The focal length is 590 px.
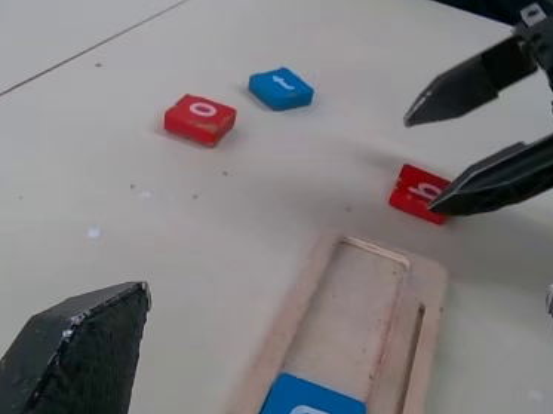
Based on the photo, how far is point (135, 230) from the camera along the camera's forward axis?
23.6 cm

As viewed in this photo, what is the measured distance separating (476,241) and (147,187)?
159 millimetres

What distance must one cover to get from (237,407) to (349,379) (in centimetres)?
4.2

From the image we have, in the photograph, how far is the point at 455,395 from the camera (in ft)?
0.666

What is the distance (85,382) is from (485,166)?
22.9cm

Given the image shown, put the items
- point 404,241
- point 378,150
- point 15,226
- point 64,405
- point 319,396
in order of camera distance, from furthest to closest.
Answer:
point 378,150 → point 404,241 → point 15,226 → point 319,396 → point 64,405

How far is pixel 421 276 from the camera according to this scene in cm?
24.8

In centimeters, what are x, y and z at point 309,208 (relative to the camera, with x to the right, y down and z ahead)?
(1.5, 0.1, 27.7)

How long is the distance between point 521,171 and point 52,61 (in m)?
0.253

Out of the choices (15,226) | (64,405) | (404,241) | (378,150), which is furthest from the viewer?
(378,150)

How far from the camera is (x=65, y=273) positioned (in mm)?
210

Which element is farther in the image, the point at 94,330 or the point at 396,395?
the point at 396,395

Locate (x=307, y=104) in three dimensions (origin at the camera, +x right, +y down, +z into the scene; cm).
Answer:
(1.9, -6.2, 36.6)

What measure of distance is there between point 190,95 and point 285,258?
0.124m

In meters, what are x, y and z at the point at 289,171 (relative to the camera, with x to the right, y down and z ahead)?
(0.007, -0.018, 0.302)

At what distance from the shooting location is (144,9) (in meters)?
0.426

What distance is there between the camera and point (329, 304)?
22.4 cm

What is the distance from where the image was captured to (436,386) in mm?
205

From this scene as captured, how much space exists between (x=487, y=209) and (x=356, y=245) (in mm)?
64

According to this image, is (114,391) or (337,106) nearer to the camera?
(114,391)

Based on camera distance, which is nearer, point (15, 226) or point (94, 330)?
point (94, 330)

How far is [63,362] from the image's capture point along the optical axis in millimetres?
68

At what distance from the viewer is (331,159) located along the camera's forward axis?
0.322m
